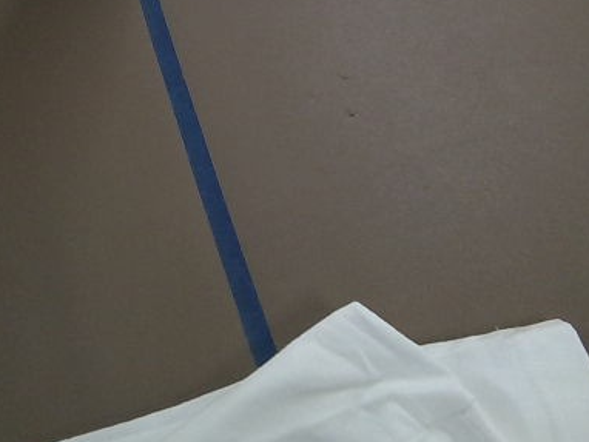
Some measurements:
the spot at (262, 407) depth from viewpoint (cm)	28
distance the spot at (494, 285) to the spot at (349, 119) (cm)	10
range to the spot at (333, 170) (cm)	32
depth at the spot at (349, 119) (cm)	33
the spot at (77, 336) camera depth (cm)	30
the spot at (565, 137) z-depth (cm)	31
